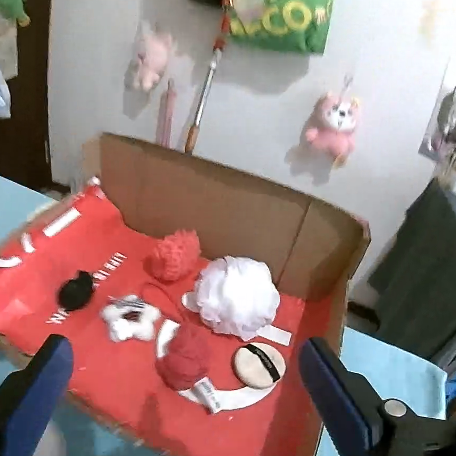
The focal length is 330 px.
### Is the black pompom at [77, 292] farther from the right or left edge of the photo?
right

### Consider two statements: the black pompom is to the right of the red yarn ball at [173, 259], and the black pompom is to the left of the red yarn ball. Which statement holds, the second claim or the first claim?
the second claim

